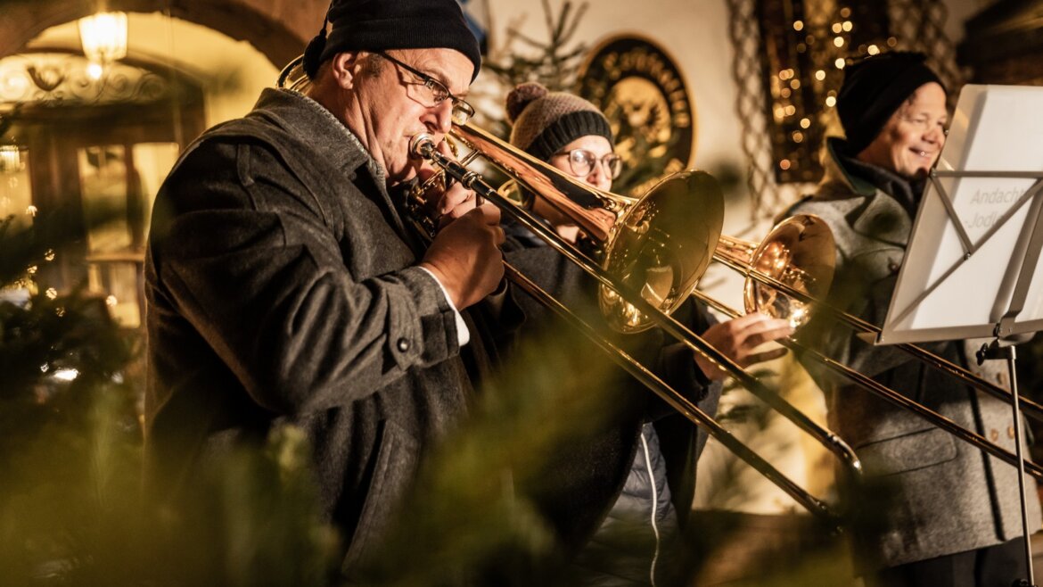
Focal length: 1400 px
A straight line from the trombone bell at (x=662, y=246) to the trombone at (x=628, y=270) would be 6 centimeters long.
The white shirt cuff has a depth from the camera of 142 centimeters.
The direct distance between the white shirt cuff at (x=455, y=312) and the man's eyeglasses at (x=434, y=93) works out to 35 centimeters.
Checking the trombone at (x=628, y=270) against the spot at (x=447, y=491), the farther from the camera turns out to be the trombone at (x=628, y=270).
